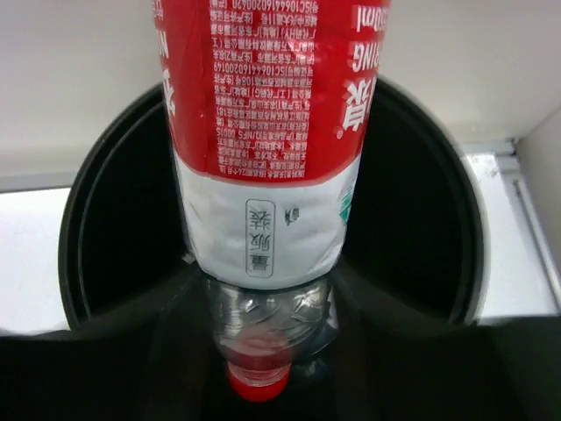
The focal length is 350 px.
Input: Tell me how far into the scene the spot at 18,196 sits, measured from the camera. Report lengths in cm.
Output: 49.3
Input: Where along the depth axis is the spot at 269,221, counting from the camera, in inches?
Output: 3.7
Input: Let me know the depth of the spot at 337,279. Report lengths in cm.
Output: 10.6
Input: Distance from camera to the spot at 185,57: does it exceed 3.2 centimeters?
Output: Yes.
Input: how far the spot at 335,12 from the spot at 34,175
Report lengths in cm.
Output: 57.7
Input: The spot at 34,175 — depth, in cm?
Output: 50.6
